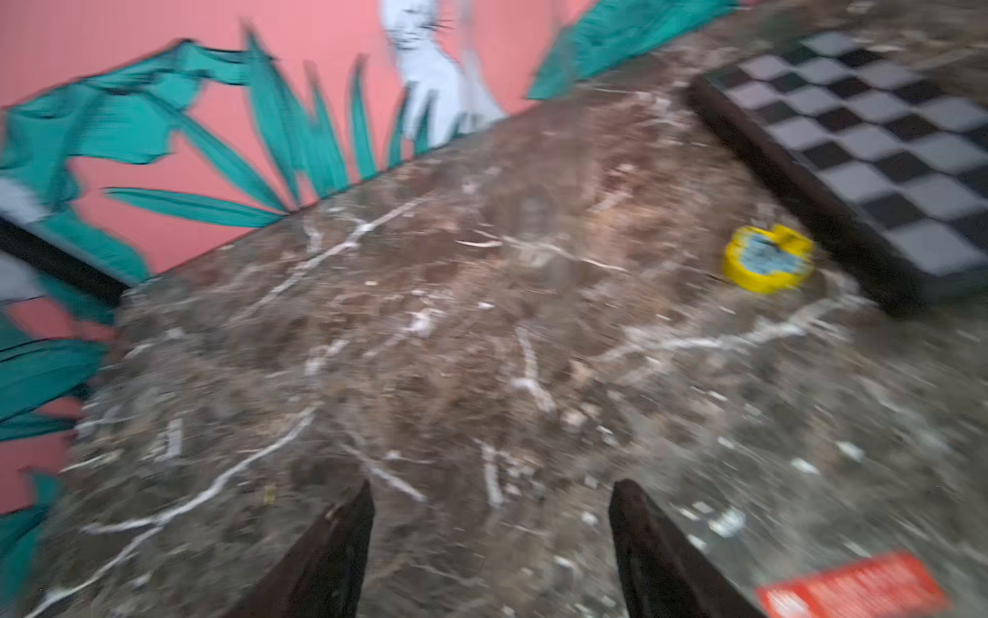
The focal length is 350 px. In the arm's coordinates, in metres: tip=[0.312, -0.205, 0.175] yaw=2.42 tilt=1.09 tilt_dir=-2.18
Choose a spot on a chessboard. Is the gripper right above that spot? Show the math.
Chessboard: pixel (869, 147)
Where the gripper would land: (541, 530)
Error right in the picture ≈ 0.290 m
Error up in the picture ≈ 0.237 m
Picture right, in the arm's axes = (cos(yaw), sin(yaw)) = (cos(2.42), sin(2.42)) = (-0.751, 0.661)
Picture up, in the arm's axes = (-sin(yaw), cos(yaw)) = (-0.661, -0.751)
Move = error right × picture right + error up × picture up = 0.290 × (-0.751, 0.661) + 0.237 × (-0.661, -0.751) = (-0.374, 0.014) m
New position = tip + move = (0.312, -0.205) + (-0.374, 0.014) = (-0.062, -0.191) m
Length of the move = √((-0.374)² + 0.014²) = 0.374 m
Lined up (within 0.02 m)? 0.374 ≥ 0.02, so no
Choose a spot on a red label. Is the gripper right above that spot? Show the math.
Red label: pixel (886, 586)
Where the gripper would land: (541, 530)
Error right in the picture ≈ 0.175 m
Error up in the picture ≈ -0.026 m
Picture right, in the arm's axes = (cos(yaw), sin(yaw)) = (cos(2.42), sin(2.42)) = (-0.751, 0.661)
Picture up, in the arm's axes = (-sin(yaw), cos(yaw)) = (-0.661, -0.751)
Move = error right × picture right + error up × picture up = 0.175 × (-0.751, 0.661) + (-0.026) × (-0.661, -0.751) = (-0.114, 0.135) m
New position = tip + move = (0.312, -0.205) + (-0.114, 0.135) = (0.198, -0.070) m
Length of the move = √((-0.114)² + 0.135²) = 0.177 m
Lined up (within 0.02 m)? 0.177 ≥ 0.02, so no
